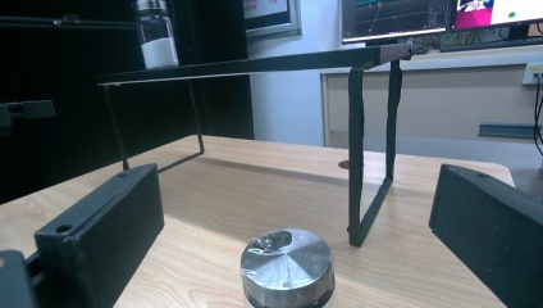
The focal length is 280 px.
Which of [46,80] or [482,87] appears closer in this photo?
[46,80]

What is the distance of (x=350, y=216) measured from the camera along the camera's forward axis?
0.384m

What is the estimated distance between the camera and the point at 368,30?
83.07 inches

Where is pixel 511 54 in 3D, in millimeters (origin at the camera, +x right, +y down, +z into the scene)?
(1204, -497, 1386)

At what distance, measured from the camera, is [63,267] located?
5.7 cm

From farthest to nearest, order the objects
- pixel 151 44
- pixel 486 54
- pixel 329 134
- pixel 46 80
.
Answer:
pixel 329 134 → pixel 486 54 → pixel 46 80 → pixel 151 44

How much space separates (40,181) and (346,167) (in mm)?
1178

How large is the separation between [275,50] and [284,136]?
2.199 feet

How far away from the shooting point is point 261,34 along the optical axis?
2.157m

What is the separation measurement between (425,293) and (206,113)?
1.695 m

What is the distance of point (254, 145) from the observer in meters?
0.922

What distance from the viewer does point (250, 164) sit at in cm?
74.6

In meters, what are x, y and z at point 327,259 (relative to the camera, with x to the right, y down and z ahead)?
(0.030, 0.056, 0.148)

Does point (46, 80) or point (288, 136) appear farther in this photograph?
point (288, 136)

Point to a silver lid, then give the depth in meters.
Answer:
(287,258), 0.149 meters

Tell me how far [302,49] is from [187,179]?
162.5 centimetres

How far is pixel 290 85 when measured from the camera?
2100 mm

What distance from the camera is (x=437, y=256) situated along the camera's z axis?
356 millimetres
